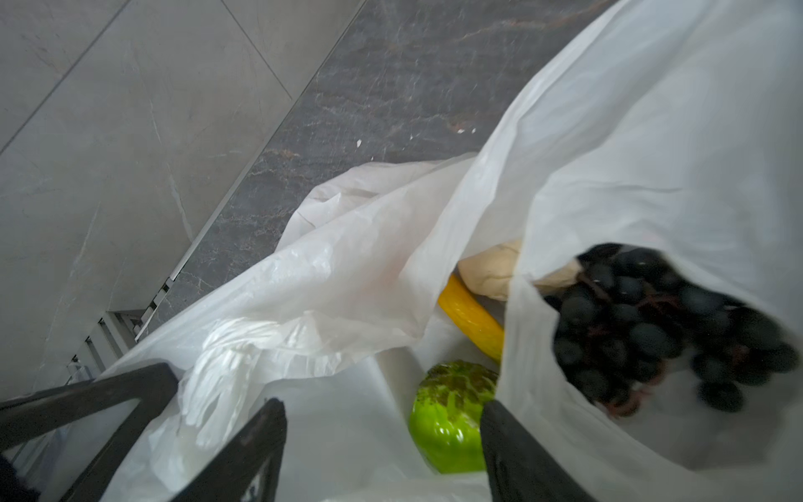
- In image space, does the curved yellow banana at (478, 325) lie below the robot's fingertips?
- No.
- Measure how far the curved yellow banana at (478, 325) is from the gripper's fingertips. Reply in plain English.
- Approximately 136 millimetres.
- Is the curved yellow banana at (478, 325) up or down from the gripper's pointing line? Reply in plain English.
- For pointing at the curved yellow banana at (478, 325), the required vertical shift in the gripper frame is down.
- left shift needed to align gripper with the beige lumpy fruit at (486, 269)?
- No.
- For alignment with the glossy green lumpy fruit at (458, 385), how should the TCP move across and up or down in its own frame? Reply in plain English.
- You'd move 52 millimetres to the right and 75 millimetres down.
